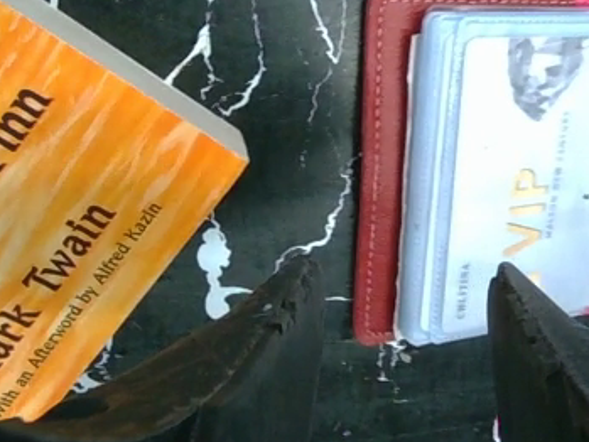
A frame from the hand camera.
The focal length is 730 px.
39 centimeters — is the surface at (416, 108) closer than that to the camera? Yes
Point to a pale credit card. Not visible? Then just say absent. (535, 169)
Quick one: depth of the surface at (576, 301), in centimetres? 21.8
